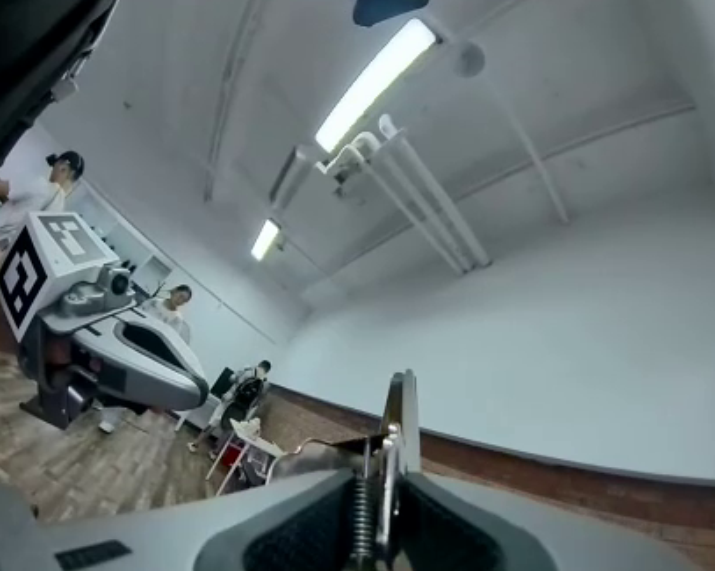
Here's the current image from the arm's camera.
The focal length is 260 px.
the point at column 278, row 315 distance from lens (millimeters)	5201
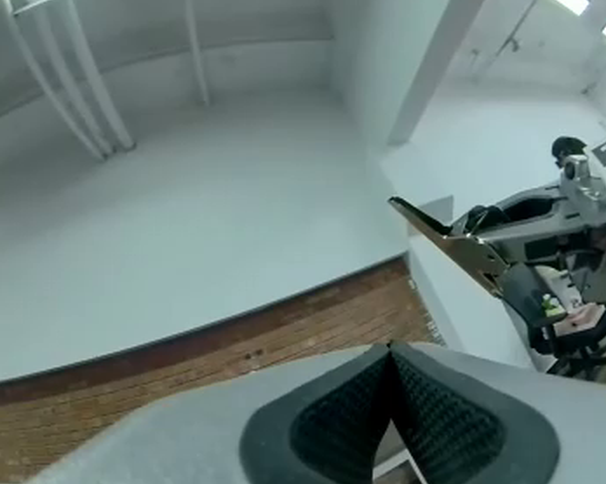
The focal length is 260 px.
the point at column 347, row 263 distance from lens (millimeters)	1602
